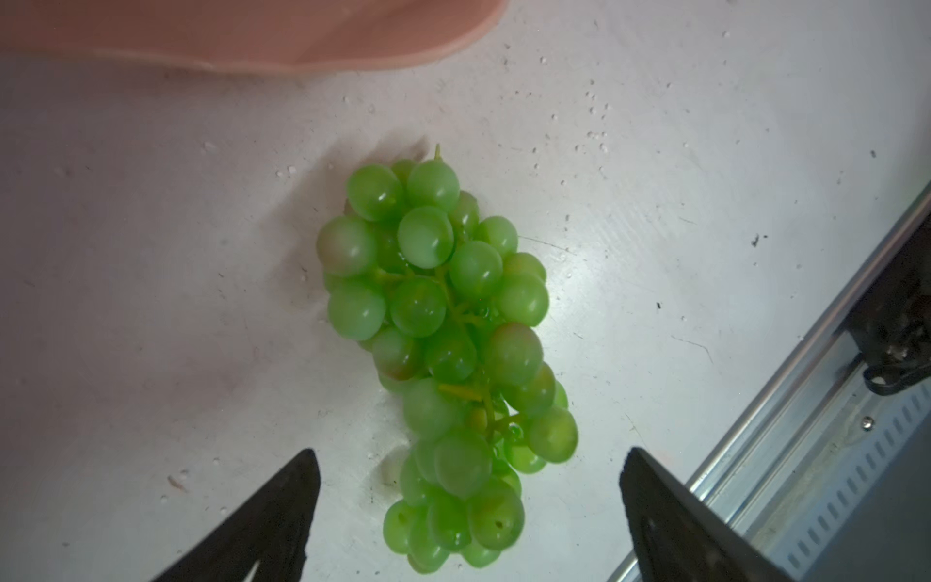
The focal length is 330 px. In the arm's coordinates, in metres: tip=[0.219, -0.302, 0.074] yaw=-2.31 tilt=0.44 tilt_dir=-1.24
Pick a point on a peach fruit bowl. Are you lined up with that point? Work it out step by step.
Peach fruit bowl: at (252, 35)
Spot straight below the gripper: (459, 459)
Gap right in the picture ≈ -0.055 m
Gap up in the picture ≈ 0.115 m
Picture right, in the arm's axes = (cos(yaw), sin(yaw)) = (cos(-2.31), sin(-2.31)) = (-0.674, -0.739)
Picture up, in the arm's axes = (-sin(yaw), cos(yaw)) = (0.739, -0.674)
Move = gap right · picture right + gap up · picture up = -0.055 · (-0.674, -0.739) + 0.115 · (0.739, -0.674) = (0.122, -0.037) m
New position = tip + move = (0.219, -0.302) + (0.122, -0.037) = (0.341, -0.339) m
Length of the move = √(0.122² + (-0.037)²) = 0.127 m
Lined up (within 0.02 m)? 0.127 ≥ 0.02, so no
